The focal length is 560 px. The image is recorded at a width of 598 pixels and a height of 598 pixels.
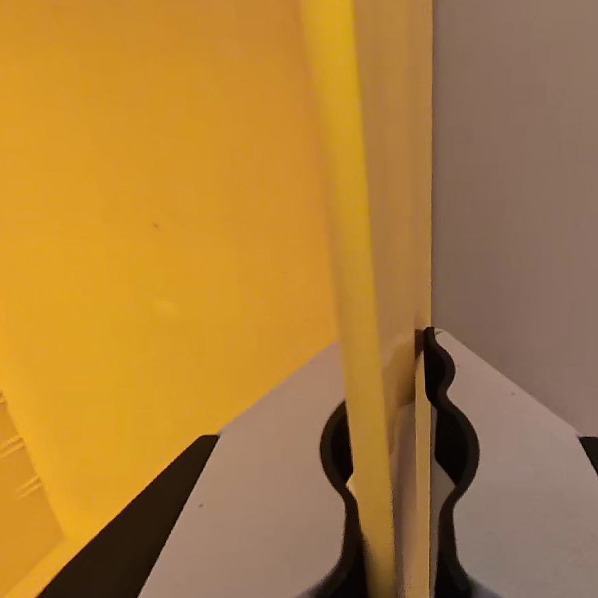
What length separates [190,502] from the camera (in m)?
0.083

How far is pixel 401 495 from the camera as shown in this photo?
0.099m

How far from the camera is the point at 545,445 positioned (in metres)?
0.083

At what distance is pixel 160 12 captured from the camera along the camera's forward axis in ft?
0.551

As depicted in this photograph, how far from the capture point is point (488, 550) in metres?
0.067

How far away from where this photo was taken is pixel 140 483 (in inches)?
9.40
